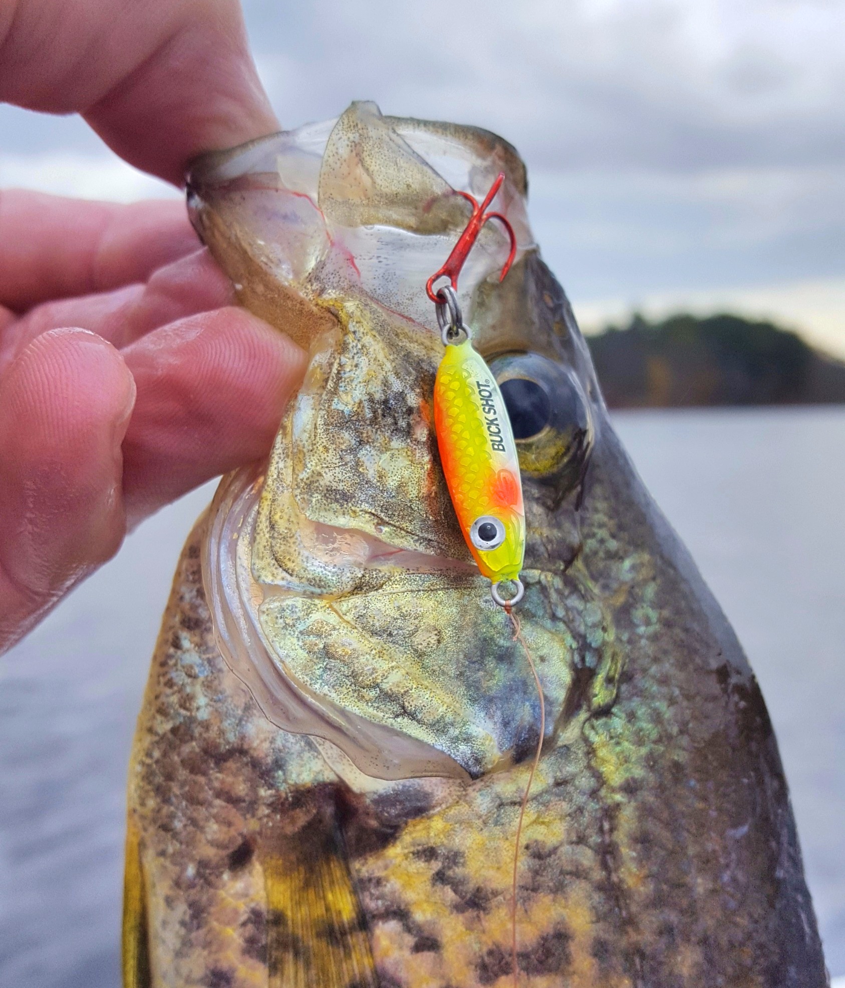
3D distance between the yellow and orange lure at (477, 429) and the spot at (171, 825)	69 mm
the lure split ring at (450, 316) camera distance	151 mm
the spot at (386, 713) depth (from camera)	144 mm
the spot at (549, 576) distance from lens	155 mm
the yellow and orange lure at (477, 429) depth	144 mm
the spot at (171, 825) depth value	164 mm
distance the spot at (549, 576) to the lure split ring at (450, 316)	35 mm
